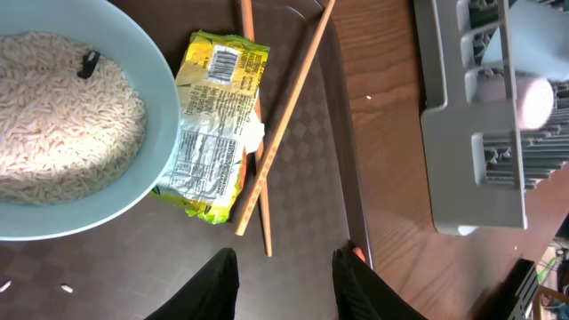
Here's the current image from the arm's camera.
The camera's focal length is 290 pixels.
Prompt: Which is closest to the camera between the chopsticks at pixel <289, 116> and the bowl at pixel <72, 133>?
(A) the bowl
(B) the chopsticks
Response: A

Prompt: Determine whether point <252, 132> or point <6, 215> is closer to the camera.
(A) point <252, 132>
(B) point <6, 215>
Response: B

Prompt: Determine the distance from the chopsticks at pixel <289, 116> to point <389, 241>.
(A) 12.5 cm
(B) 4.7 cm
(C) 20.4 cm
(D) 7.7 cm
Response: C

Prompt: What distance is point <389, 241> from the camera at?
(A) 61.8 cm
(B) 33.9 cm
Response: B

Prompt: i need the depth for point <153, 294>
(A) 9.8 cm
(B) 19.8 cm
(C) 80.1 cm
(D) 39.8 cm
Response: B

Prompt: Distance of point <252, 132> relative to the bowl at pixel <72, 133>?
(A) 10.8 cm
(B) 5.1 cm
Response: A

